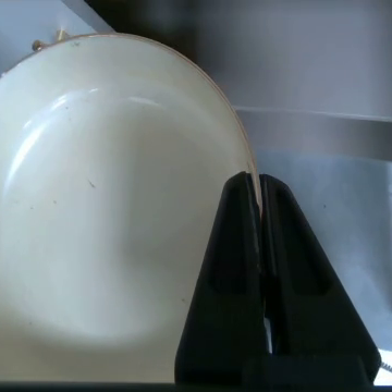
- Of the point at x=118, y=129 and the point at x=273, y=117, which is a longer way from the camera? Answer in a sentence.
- Between the point at x=118, y=129 and the point at x=273, y=117, the greater distance from the camera belongs to the point at x=273, y=117.
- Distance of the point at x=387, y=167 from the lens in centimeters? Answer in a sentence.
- Along the camera's viewing axis, the point at x=387, y=167 is 86.0 cm out.
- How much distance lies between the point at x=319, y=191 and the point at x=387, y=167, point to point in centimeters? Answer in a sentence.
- The point at x=319, y=191 and the point at x=387, y=167 sit about 17.8 cm from each other.
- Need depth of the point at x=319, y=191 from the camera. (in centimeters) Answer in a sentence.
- The depth at the point at x=319, y=191 is 91.6 cm.
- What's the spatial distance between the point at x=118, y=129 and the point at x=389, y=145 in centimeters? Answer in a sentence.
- The 3D distance between the point at x=118, y=129 and the point at x=389, y=145 comes to 74.8 cm.
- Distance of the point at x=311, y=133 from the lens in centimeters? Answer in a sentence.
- From the lens, the point at x=311, y=133 is about 80.8 cm away.
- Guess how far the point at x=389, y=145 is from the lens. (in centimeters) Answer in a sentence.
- From the lens, the point at x=389, y=145 is about 74.8 cm away.
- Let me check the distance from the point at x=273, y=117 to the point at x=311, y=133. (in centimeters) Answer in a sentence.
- The estimated distance from the point at x=311, y=133 to the point at x=273, y=117 is 9.9 cm.
